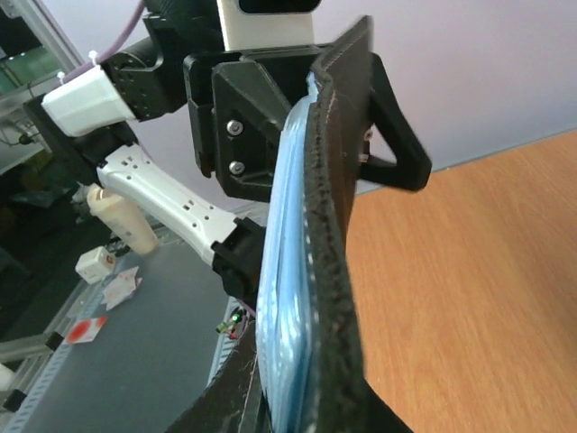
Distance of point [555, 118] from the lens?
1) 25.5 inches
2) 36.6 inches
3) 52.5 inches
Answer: 1
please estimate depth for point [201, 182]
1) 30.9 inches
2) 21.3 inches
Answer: 1
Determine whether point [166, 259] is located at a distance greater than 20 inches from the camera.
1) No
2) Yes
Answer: 2
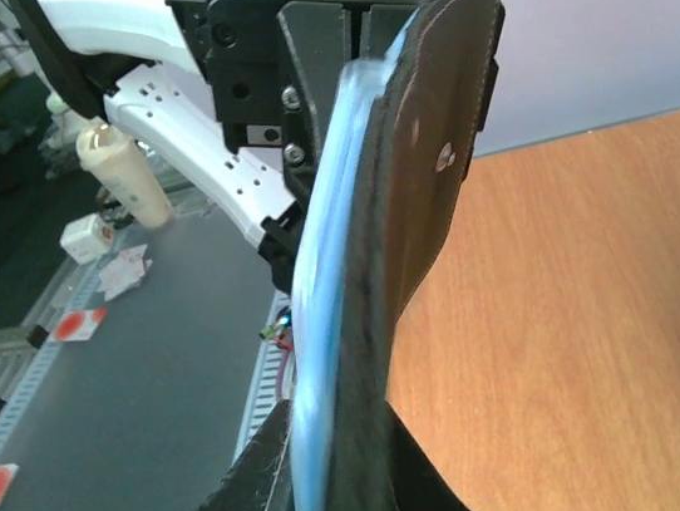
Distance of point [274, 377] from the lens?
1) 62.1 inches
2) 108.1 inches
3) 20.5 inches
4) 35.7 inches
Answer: 3
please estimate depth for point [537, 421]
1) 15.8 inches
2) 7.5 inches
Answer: 1
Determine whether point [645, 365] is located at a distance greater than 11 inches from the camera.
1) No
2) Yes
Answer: 2
